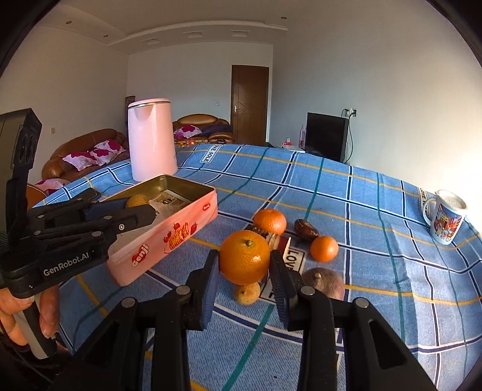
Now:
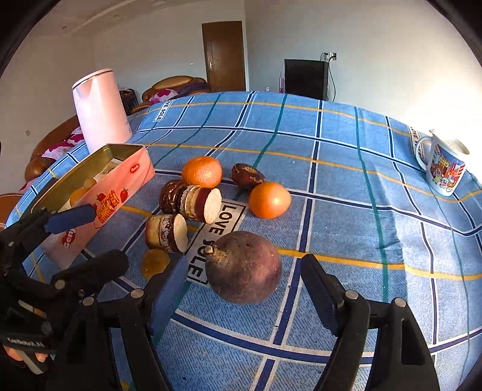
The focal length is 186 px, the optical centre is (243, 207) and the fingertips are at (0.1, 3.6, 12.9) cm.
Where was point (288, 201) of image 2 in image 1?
[337, 250]
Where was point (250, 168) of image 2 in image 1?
[308, 223]
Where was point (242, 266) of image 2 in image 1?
[329, 287]
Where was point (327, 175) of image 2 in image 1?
[357, 231]
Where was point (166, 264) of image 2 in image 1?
[258, 290]
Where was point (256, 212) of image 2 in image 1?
[315, 257]
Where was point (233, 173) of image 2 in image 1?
[296, 226]
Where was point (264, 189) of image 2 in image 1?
[324, 241]
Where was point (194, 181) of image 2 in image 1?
[268, 229]
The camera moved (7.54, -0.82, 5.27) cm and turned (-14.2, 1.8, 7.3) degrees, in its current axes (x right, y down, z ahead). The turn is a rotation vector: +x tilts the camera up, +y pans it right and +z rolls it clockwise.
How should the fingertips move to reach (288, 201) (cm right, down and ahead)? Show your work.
In image 1: (337, 250)
Lens distortion: too large to triangulate
Depth ≈ 16.4 cm
Right of the camera = (x − centre x) × depth ÷ focal length = (288 − 243) × 16.4 ÷ 186 = 4.0 cm
Down from the camera = (y − centre y) × depth ÷ focal length = (201 − 207) × 16.4 ÷ 186 = -0.5 cm
Offset = (right, down, depth) − fingertips = (4.0, -0.5, 16.4) − (0.1, 3.6, 12.9) = (3.9, -4.1, 3.5) cm
If I closed now, would that point be between the fingertips? no
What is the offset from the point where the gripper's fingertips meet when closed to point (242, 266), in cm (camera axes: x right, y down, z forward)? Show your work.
In image 1: (329, 287)
Lens distortion: too large to triangulate
Depth ≈ 9.5 cm
Right of the camera = (x − centre x) × depth ÷ focal length = (242 − 243) × 9.5 ÷ 186 = -0.1 cm
Down from the camera = (y − centre y) × depth ÷ focal length = (266 − 207) × 9.5 ÷ 186 = 3.0 cm
Offset = (right, down, depth) − fingertips = (-0.1, 3.0, 9.5) − (0.1, 3.6, 12.9) = (-0.2, -0.6, -3.4) cm
If I closed now, would that point be between the fingertips? maybe
